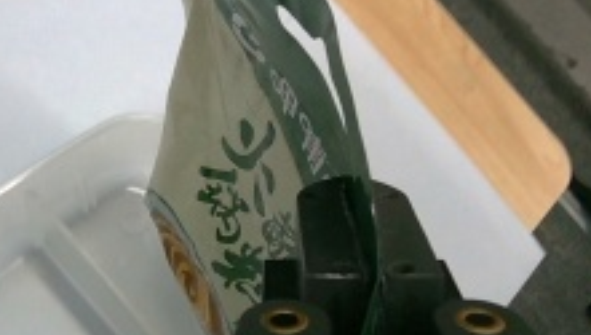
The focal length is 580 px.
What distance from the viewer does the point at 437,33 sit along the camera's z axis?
1.296 ft

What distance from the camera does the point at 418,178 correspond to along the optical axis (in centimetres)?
32.3

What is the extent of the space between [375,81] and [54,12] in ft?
0.567

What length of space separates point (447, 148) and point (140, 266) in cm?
18.6

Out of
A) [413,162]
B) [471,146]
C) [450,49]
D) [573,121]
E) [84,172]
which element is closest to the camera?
[84,172]

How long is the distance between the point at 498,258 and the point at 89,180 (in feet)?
0.723

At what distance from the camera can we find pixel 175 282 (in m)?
0.257

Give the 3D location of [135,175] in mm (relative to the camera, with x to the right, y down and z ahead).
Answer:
(-74, 4, 267)

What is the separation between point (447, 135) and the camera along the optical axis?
343 millimetres

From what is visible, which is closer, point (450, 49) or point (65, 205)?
point (65, 205)

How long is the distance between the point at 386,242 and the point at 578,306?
1.205m

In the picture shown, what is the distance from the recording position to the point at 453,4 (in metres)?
1.274

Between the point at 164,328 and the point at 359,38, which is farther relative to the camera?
the point at 359,38

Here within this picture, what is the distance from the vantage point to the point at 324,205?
9.6cm

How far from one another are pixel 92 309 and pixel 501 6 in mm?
1284

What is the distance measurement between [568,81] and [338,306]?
1390 millimetres

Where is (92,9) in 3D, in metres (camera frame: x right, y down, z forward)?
(-0.100, -0.078, 0.290)

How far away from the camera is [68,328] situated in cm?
23.6

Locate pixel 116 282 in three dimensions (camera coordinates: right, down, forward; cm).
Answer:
(-7.7, 5.0, 24.8)

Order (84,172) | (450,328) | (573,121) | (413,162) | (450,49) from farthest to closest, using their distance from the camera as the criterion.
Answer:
(573,121)
(450,49)
(413,162)
(84,172)
(450,328)

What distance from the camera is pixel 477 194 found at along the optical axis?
0.335 m

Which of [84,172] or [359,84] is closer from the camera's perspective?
[84,172]

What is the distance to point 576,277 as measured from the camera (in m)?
1.147
